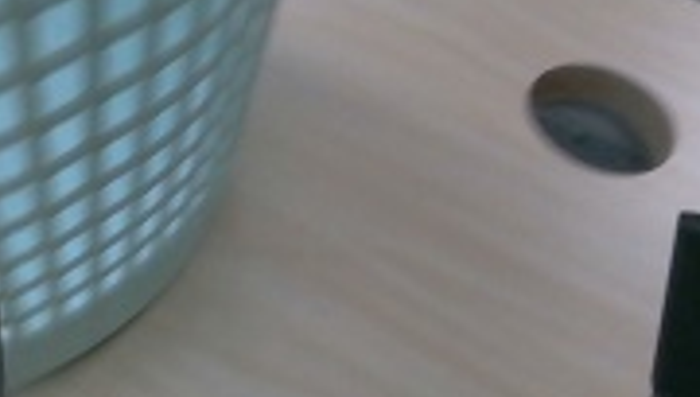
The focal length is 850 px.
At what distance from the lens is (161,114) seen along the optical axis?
15.4 centimetres

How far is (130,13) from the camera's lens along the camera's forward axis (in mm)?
129

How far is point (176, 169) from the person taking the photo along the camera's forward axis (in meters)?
0.173

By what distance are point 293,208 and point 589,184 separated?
9.5 centimetres

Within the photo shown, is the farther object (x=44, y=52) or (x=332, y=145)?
(x=332, y=145)

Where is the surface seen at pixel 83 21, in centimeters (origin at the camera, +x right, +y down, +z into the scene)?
(-4.0, -2.7, 12.4)

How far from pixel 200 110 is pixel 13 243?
0.144 ft

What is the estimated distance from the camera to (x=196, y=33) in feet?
0.475

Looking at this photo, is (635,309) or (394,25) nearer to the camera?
(635,309)

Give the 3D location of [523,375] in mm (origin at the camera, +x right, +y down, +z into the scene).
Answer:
(45, 47, 230)

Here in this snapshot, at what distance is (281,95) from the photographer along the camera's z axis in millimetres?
276

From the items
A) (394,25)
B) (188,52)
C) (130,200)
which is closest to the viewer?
(188,52)

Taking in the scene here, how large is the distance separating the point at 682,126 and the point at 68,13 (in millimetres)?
234

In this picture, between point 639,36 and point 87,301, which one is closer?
point 87,301

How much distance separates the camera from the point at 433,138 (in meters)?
0.276

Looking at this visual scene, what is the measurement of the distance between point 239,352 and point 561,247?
0.335 feet

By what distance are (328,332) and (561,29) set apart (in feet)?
0.517

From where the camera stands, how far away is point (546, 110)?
296 millimetres

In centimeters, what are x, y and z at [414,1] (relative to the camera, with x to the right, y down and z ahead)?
(2.2, -7.2, 31.6)

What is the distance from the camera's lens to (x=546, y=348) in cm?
23.7

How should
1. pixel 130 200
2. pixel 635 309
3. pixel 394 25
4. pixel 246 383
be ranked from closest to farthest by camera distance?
1. pixel 130 200
2. pixel 246 383
3. pixel 635 309
4. pixel 394 25

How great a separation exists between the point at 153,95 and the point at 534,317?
5.42 inches

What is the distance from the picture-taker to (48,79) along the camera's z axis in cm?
12.9
